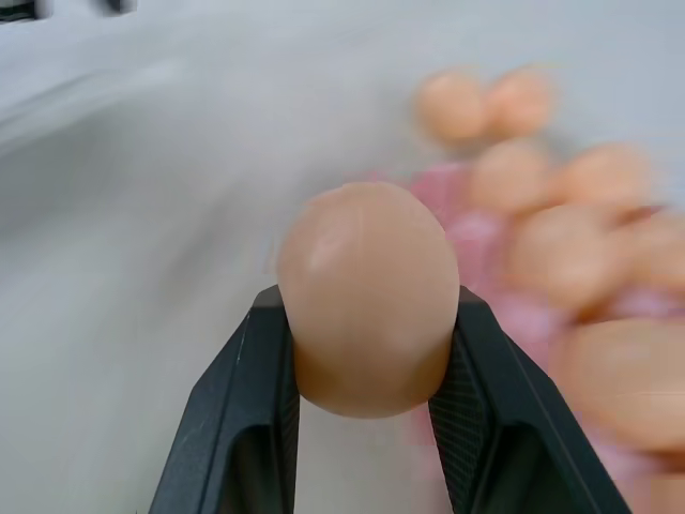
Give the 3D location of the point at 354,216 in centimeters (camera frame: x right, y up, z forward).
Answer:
(0.3, 0.7, 7.2)

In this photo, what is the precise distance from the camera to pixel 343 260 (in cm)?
6.8

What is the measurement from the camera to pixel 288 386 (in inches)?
2.44

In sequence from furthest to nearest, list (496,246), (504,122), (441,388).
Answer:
(504,122) > (496,246) > (441,388)

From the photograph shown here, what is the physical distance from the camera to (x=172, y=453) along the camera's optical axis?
0.189 feet

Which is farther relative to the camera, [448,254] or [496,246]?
[496,246]

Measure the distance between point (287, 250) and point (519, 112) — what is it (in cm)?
18.1

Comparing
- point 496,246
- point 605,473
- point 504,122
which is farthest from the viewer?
point 504,122

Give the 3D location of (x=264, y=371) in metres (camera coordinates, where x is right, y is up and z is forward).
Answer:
(-0.011, -0.017, 0.062)

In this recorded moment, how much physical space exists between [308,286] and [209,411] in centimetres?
2.4

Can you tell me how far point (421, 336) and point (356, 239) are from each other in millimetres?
19

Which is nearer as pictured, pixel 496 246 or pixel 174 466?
pixel 174 466

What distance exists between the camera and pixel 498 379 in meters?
0.061

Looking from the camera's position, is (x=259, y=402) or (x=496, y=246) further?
(x=496, y=246)

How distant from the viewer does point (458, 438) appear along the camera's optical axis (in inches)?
2.68

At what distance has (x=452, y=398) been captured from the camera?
0.070 metres

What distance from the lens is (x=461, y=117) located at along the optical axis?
0.212 m

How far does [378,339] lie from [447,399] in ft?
0.059

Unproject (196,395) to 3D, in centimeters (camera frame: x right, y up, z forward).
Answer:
(-2.1, -2.1, 6.3)

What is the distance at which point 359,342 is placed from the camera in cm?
6.7

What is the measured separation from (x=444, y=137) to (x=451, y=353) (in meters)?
0.174

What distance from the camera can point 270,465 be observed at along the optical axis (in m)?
0.061
